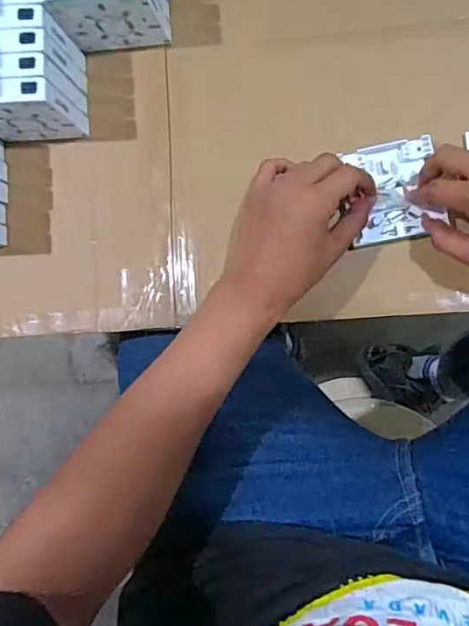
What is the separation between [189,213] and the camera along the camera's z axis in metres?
0.522

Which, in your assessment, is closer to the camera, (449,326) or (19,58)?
(19,58)

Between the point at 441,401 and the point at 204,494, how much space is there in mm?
583

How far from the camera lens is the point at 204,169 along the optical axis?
52.3cm

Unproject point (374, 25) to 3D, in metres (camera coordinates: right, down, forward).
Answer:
(0.134, -0.274, 0.490)

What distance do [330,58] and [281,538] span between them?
42.9 centimetres

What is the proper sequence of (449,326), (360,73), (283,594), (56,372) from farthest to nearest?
(56,372)
(449,326)
(360,73)
(283,594)

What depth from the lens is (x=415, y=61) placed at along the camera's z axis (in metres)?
0.492

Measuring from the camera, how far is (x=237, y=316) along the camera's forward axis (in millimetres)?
415

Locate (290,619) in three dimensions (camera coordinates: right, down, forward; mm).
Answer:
(35, 189, 346)

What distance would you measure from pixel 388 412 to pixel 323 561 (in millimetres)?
497

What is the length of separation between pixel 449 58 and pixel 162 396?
40.2 centimetres

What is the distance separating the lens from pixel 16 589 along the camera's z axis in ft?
1.139

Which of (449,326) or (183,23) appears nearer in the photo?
(183,23)

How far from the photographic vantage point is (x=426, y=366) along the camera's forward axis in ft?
3.113

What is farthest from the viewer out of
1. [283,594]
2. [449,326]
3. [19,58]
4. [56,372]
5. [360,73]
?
[56,372]

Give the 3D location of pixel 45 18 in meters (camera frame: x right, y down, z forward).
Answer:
(-0.160, -0.250, 0.458)

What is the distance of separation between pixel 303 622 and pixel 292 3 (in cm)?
51.0

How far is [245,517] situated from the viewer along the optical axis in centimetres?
43.5

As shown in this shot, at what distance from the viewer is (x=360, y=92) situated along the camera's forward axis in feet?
1.671

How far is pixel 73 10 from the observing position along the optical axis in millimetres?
475

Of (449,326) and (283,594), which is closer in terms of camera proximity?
(283,594)

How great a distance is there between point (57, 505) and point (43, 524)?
0.013 meters
